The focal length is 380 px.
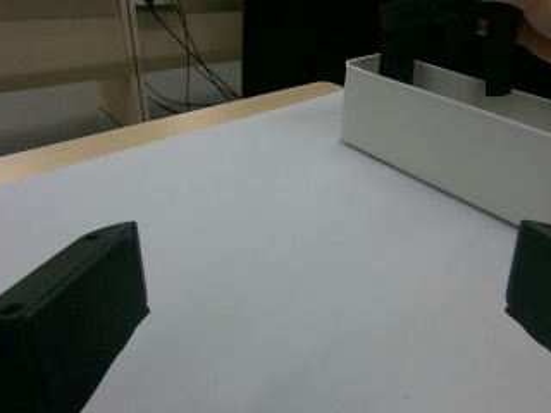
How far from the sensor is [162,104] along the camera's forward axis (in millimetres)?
2100

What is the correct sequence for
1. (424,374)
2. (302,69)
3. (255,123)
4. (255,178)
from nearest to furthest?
1. (424,374)
2. (255,178)
3. (255,123)
4. (302,69)

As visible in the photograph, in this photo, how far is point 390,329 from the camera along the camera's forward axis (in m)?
0.248

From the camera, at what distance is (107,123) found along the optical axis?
198.2 centimetres

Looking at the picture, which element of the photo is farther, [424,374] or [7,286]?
[7,286]

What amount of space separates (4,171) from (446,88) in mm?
495

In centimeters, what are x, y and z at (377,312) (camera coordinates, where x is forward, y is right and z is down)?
(25.9, 7.2, 7.5)

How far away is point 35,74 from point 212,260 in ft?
4.940

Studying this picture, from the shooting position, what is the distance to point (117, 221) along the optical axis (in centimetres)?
32.1

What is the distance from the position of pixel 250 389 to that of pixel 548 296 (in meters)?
0.172

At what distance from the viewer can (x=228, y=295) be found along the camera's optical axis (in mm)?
263

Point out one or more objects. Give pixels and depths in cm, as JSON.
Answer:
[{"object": "bin", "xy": [482, 155], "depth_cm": 33.8}]

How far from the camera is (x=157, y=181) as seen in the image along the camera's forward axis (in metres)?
0.373

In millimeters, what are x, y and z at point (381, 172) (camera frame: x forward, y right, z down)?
(419, 121, -38)

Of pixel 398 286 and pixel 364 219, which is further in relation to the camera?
pixel 364 219

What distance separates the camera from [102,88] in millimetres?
1979

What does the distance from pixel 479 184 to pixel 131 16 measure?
158.3 centimetres

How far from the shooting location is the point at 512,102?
15.28 inches
